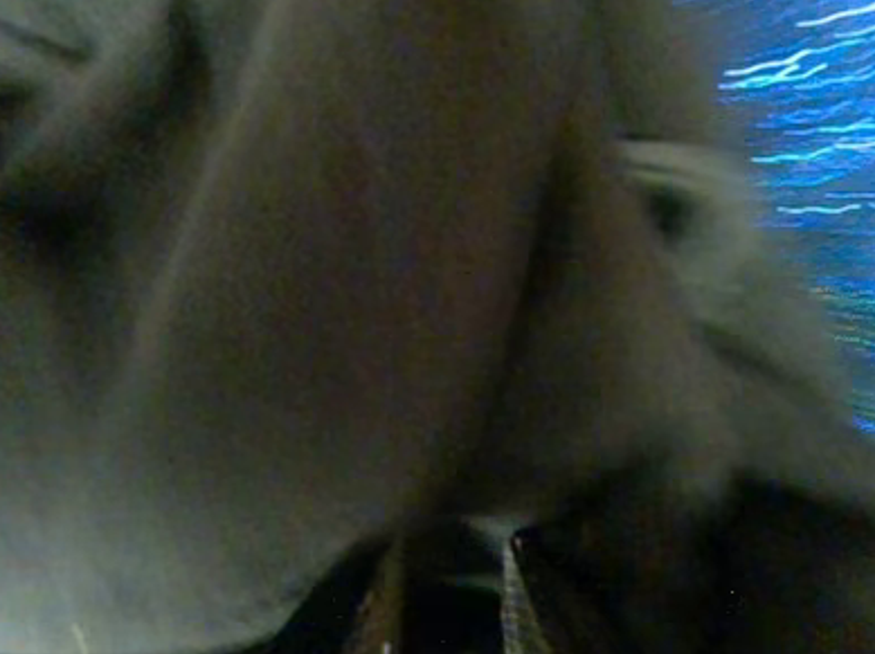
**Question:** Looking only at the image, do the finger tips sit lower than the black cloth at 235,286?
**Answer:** Yes.

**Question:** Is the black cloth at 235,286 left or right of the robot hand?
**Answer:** That's left.

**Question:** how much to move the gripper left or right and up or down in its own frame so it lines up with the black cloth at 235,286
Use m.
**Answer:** You'd move 0.032 metres to the left and 0.028 metres up.

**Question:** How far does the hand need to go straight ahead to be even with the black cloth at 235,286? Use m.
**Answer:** Roughly 0.029 metres ahead of the tips.

